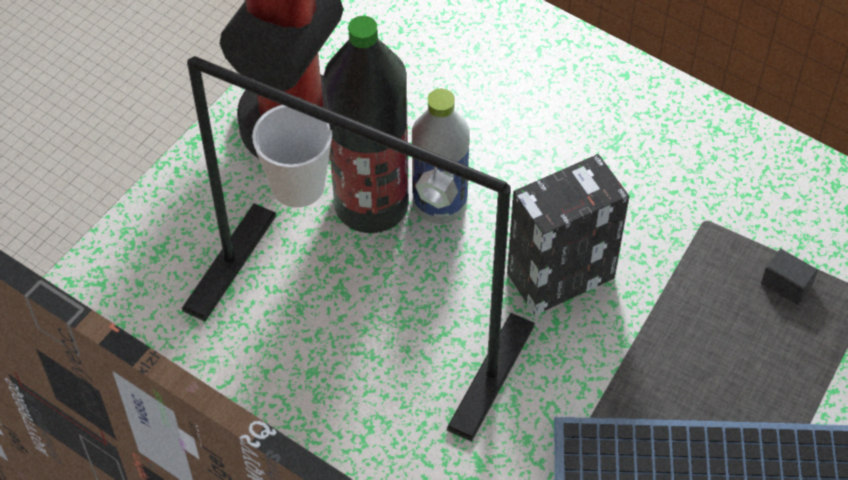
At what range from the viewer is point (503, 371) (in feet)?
5.817

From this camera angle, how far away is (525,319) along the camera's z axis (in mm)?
1809

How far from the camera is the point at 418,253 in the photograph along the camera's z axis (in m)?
1.872

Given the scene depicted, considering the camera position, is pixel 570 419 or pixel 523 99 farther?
pixel 523 99

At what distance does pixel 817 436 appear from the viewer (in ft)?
5.655

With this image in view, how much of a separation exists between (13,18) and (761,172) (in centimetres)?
153.3

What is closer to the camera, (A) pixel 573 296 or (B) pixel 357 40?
(B) pixel 357 40

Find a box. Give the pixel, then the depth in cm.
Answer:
(566,233), 171.2 cm

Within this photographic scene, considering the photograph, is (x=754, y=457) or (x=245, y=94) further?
(x=245, y=94)

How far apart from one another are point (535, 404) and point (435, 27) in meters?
0.546

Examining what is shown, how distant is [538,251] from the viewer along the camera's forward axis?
67.88 inches

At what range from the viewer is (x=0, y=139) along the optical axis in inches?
108.96

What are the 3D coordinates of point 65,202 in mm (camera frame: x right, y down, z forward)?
(-592, -62, 2695)

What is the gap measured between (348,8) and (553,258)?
1.697 feet

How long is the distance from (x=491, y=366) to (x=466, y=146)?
245 millimetres

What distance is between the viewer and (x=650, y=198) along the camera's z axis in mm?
1914

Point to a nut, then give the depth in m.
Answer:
[436, 188], 1.505 m

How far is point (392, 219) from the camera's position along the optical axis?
73.94 inches

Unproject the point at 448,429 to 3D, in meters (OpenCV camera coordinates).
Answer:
(0.026, 0.202, 1.740)
